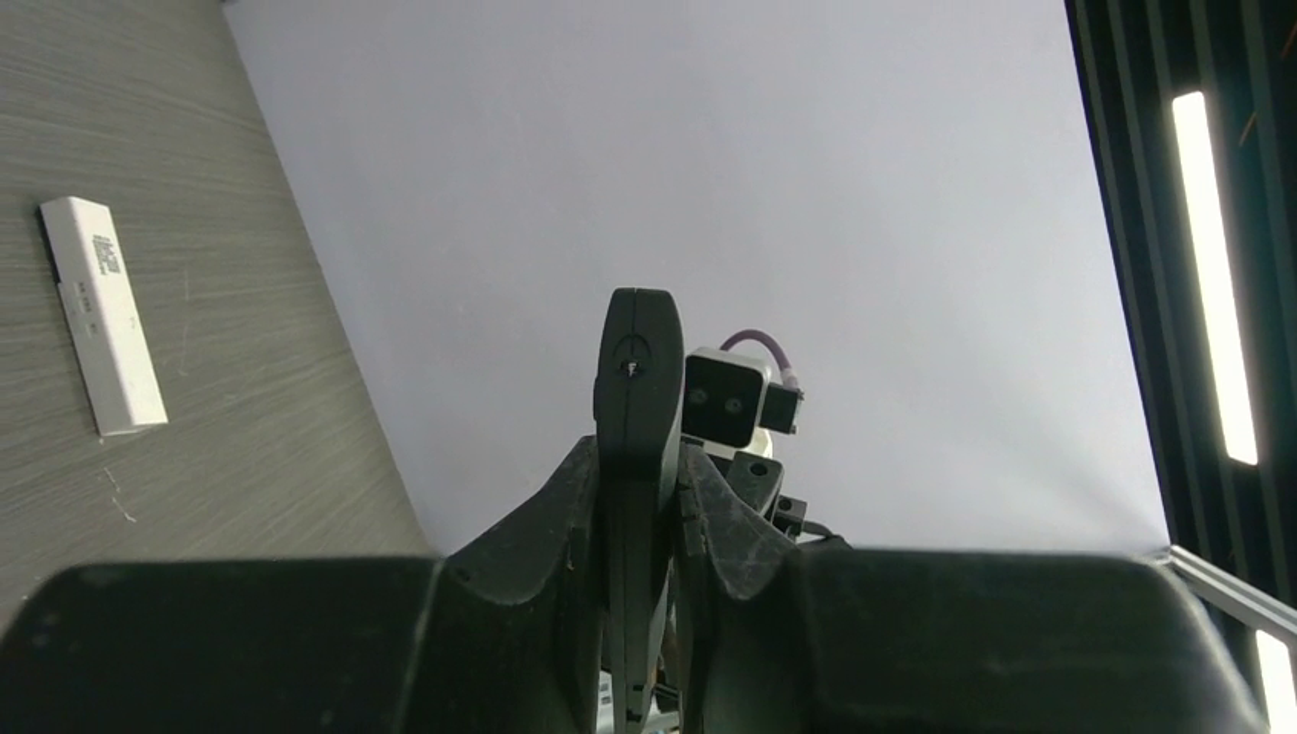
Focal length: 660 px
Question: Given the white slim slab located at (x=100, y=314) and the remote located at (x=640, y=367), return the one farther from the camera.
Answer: The white slim slab

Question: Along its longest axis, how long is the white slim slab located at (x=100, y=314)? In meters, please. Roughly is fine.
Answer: 0.15 m

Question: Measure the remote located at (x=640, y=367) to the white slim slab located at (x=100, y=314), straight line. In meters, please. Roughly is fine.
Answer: 0.46 m

